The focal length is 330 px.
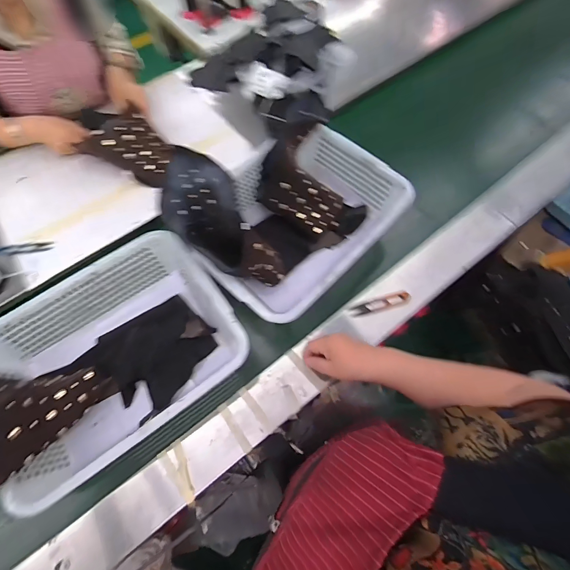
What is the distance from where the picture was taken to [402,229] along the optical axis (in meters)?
0.717

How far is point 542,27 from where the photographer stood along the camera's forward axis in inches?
41.35

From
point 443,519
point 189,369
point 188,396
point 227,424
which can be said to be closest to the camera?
point 443,519

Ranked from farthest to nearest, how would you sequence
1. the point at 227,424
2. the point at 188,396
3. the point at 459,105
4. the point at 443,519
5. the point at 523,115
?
the point at 459,105 > the point at 523,115 > the point at 227,424 > the point at 188,396 > the point at 443,519

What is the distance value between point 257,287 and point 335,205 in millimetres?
242

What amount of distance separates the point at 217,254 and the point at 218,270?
38mm

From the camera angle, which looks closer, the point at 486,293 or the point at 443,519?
the point at 443,519

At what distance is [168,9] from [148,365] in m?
1.085

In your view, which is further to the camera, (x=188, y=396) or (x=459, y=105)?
(x=459, y=105)

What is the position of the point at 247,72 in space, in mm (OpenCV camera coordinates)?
(-95, -543, 840)

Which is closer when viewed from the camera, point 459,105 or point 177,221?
point 177,221

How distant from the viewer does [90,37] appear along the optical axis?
0.748 m

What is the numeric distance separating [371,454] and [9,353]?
24.76 inches

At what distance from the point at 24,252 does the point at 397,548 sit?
799 millimetres

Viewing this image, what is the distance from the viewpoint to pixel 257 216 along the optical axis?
684 millimetres

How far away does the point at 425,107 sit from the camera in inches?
65.60

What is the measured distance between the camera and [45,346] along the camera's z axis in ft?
2.030

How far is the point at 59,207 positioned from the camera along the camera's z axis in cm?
73.2

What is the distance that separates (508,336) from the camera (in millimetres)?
707

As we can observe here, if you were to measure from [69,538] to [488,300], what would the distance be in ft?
2.929

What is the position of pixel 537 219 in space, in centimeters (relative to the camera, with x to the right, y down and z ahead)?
(78.5, -20.2, 101.9)

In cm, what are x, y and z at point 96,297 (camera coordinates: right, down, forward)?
(-35.2, 2.3, 61.3)

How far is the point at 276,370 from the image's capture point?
0.581m
